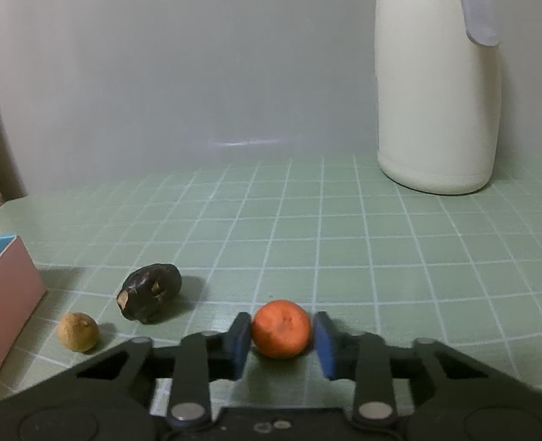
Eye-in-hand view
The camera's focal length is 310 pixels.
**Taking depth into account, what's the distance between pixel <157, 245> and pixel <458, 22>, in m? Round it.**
0.31

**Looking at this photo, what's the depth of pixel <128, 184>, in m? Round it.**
0.42

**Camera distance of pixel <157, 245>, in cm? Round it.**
27

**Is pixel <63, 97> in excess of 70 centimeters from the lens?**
no

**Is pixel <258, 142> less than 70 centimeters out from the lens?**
yes

